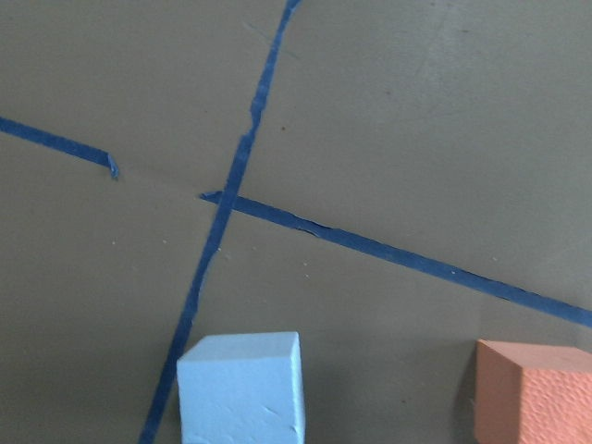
Prompt: Which of the spot at (241, 334) and the spot at (564, 393) is at the front, depth-wise?
a: the spot at (564, 393)
b: the spot at (241, 334)
Response: a

Prompt: What's the z-distance of the spot at (559, 172) from the camera?
a: 0.149 m
b: 0.276 m
Response: b

Prompt: Based on this photo, what's the distance between the spot at (520, 279) and the spot at (564, 393)?
a: 0.081 m
b: 0.041 m
Response: a

Prompt: how far is it the spot at (263, 50) to the spot at (559, 172)
a: 0.211 m
b: 0.303 m
Response: a

Prompt: What distance separates the spot at (88, 46) from the camera?
a: 0.529 m
b: 0.924 m
c: 0.303 m
d: 1.611 m
Response: c

Prompt: please estimate depth for the spot at (263, 50)
a: 0.506 m
b: 0.170 m
c: 0.294 m
Response: c

Prompt: does the spot at (520, 279) sit further than 0.13 m away from the lens
a: No
b: Yes
Response: b

